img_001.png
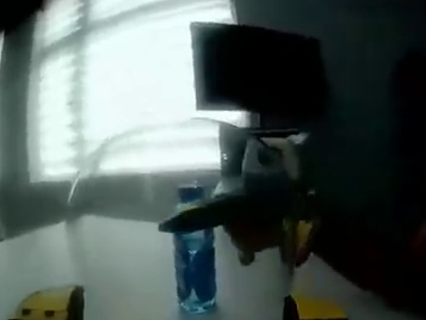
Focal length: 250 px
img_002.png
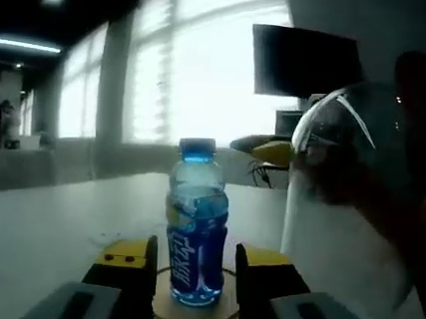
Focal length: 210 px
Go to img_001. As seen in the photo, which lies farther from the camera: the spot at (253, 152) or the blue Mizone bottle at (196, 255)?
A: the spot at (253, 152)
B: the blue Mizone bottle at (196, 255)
B
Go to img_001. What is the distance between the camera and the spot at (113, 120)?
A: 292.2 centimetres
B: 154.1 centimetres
B
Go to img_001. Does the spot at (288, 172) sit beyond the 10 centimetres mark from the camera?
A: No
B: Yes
B
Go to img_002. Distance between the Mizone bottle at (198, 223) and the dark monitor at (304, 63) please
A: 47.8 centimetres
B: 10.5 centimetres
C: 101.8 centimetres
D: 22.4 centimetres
C
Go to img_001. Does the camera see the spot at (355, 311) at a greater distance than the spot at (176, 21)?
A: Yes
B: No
B
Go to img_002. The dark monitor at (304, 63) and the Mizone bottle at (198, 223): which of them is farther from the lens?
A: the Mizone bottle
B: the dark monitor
B
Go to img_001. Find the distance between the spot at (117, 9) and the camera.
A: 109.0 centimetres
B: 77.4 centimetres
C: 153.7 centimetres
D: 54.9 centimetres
C
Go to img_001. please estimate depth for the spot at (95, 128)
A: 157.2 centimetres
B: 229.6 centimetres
A
